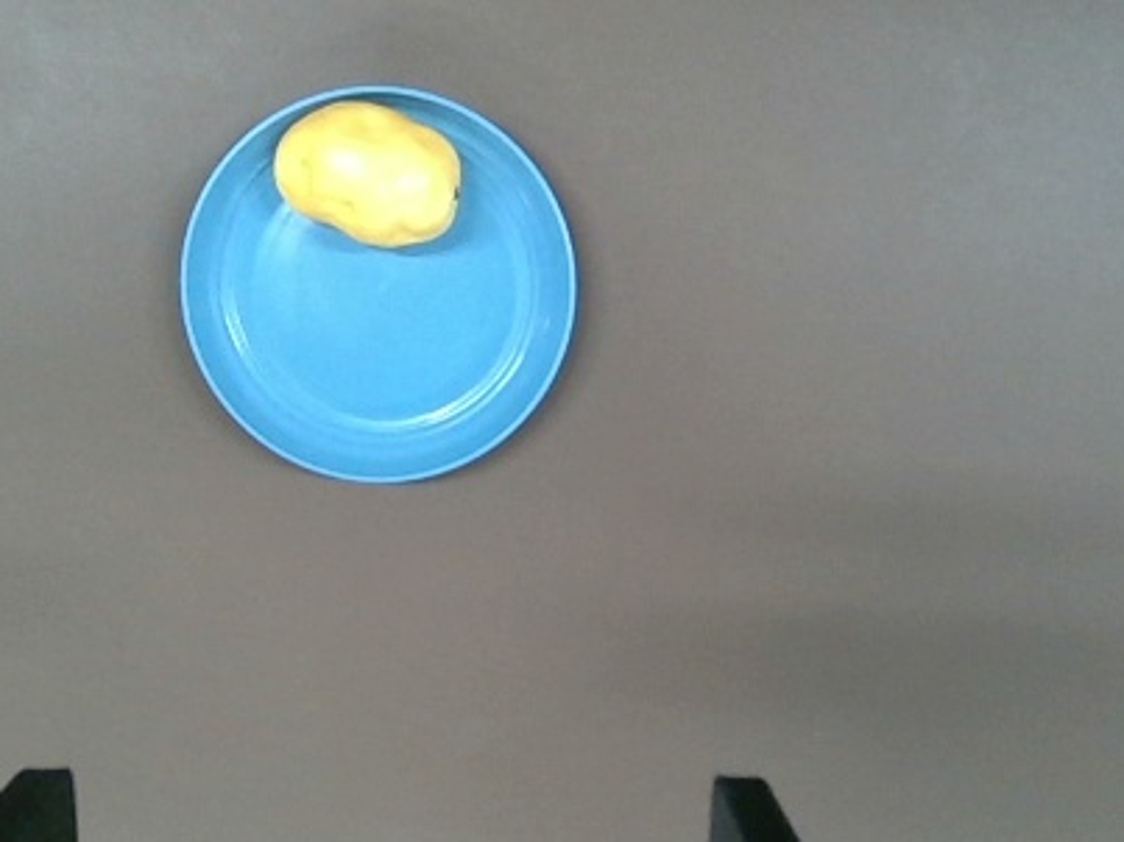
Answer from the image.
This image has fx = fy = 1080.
**Find the true width of the potato.**
6.1 centimetres

**Need to know how long the potato is before moving on.**
8.8 centimetres

**Measure the straight-line distance from the potato at pixel (372, 177) to the plate at pixel (416, 361).**
10.7 centimetres

**Could you estimate how far the potato is from the camera?**
50.3 centimetres

**How far away from the viewer does the plate sit?**
56.8 centimetres

